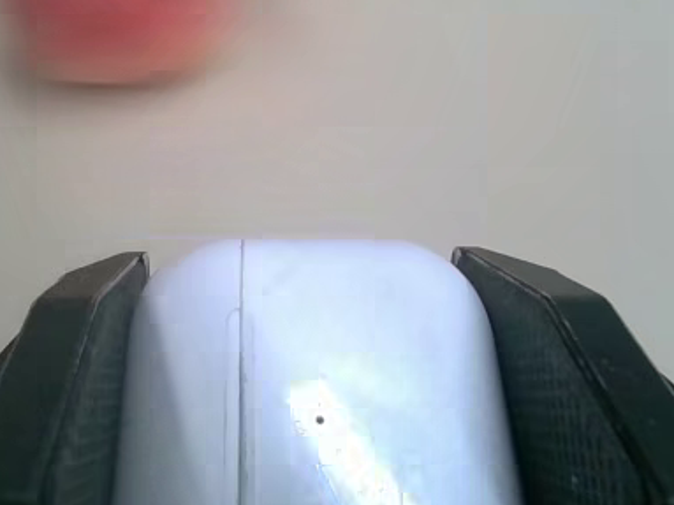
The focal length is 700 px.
1. How much distance separates the camera from the surface at (189, 358)? (Unit: centimetres) Format: JSON
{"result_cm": 7.7}
2. I'd like to know the distance between the surface at (229, 396) and the glossy white earbud case at (305, 442). (Unit: centimetres) Format: JSON
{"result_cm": 0.9}
3. Say whether the glossy white earbud case at (305, 442) is located less than 5 cm from the camera that shot this. Format: JSON
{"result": false}
4. i need the depth for the surface at (229, 396)
(Unit: centimetres) Format: JSON
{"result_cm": 7.3}
5. What's the z-distance of the surface at (498, 497) from the camera? (Unit: centimetres) Format: JSON
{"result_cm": 7.5}
